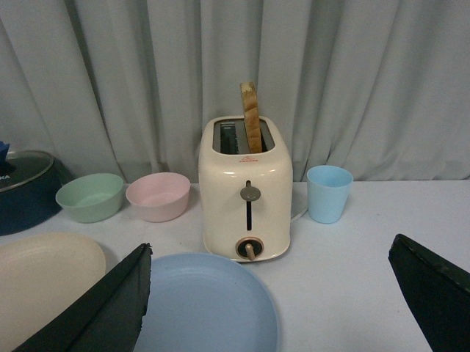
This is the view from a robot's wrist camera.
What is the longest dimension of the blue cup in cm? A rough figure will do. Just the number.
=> 10
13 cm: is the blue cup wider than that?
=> No
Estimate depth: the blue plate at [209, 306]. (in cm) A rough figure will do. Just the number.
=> 37
